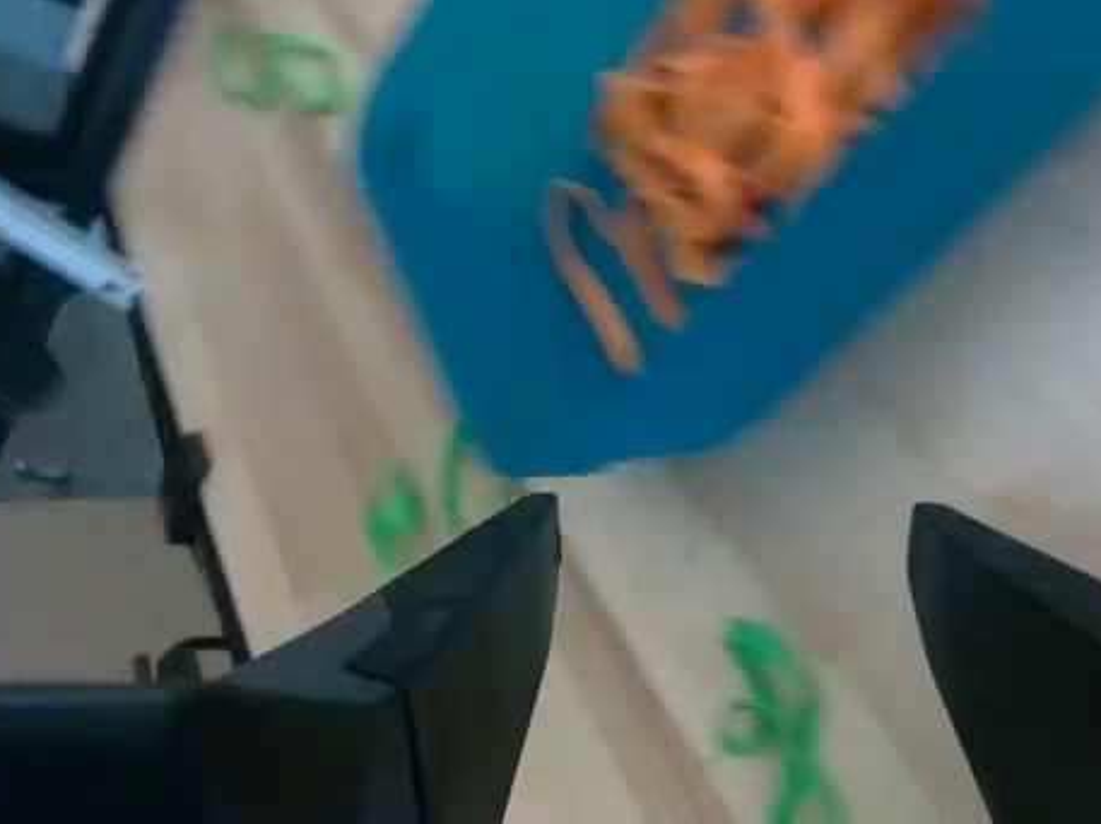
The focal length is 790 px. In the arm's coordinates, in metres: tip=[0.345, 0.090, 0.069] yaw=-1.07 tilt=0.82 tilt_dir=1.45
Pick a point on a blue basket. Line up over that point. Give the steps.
Blue basket: at (475, 136)
Where the gripper would land: (959, 504)
Gap right in the picture ≈ -0.124 m
Gap up in the picture ≈ 0.103 m
Picture right, in the arm's axes = (cos(yaw), sin(yaw)) = (cos(-1.07), sin(-1.07)) = (0.480, -0.877)
Picture up, in the arm's axes = (-sin(yaw), cos(yaw)) = (0.877, 0.480)
Move = gap right * picture right + gap up * picture up = -0.124 * (0.480, -0.877) + 0.103 * (0.877, 0.480) = (0.031, 0.158) m
Goal = tip + move = (0.345, 0.090) + (0.031, 0.158) = (0.376, 0.248) m
Length of the move = sqrt(0.031^2 + 0.158^2) = 0.161 m
Lined up to begin with (within 0.02 m)? 0.161 >= 0.02, so no
